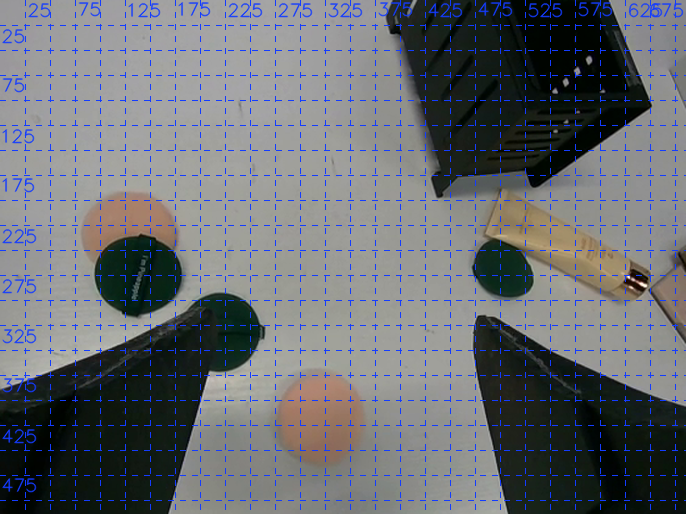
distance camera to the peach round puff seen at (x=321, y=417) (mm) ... 326
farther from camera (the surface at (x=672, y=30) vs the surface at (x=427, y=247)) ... surface at (x=672, y=30)
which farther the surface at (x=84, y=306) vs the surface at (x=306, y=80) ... surface at (x=306, y=80)
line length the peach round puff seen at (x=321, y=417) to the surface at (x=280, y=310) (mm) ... 80
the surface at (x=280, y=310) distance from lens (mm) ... 346
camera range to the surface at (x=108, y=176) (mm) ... 345
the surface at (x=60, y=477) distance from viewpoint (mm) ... 77
